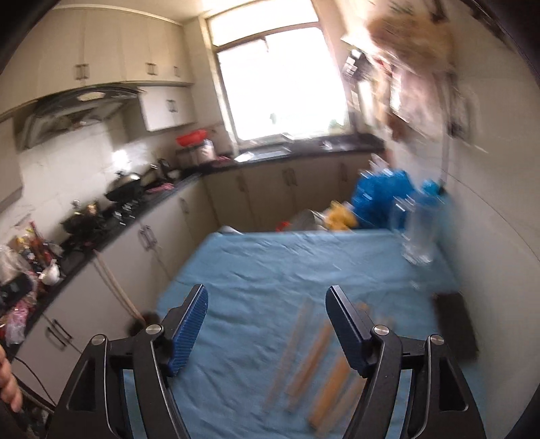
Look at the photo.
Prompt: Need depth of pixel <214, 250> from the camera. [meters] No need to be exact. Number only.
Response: 0.63

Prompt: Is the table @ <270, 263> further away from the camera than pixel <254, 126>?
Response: no

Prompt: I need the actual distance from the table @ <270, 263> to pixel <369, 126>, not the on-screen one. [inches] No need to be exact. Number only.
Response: 60

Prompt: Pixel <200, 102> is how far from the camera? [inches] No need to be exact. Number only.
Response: 71

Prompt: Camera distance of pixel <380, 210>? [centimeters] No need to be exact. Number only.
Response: 69

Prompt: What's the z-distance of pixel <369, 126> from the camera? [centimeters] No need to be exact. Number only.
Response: 138

